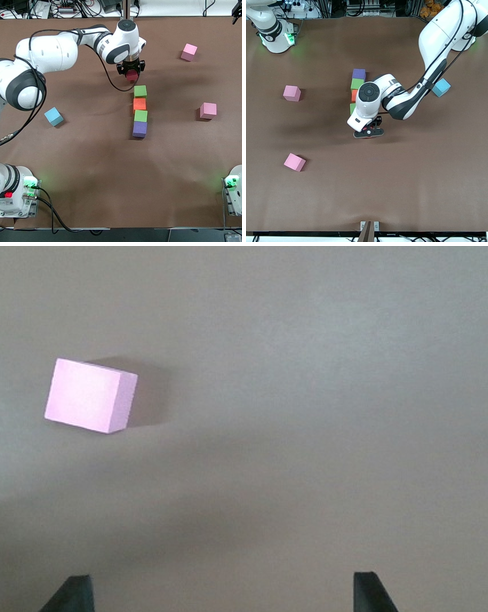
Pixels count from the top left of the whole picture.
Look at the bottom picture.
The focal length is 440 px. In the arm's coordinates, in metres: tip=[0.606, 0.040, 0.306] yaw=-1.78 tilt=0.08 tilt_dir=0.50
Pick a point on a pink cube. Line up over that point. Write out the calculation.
Pink cube: pixel (92, 395)
Where the gripper would land: (256, 458)
Error right in the image: about -0.150 m
Error up in the image: about 0.068 m
Image right, in the arm's axes = (cos(yaw), sin(yaw)) = (cos(-1.78), sin(-1.78)) = (-0.208, -0.978)
Image up, in the arm's axes = (-sin(yaw), cos(yaw)) = (0.978, -0.208)
Move = error right * image right + error up * image up = -0.150 * (-0.208, -0.978) + 0.068 * (0.978, -0.208) = (0.098, 0.133) m
New position = tip + move = (0.606, 0.040) + (0.098, 0.133) = (0.704, 0.173) m
Length of the move = sqrt(0.098^2 + 0.133^2) = 0.165 m
Lined up before moving (within 0.02 m)? 0.165 >= 0.02, so no
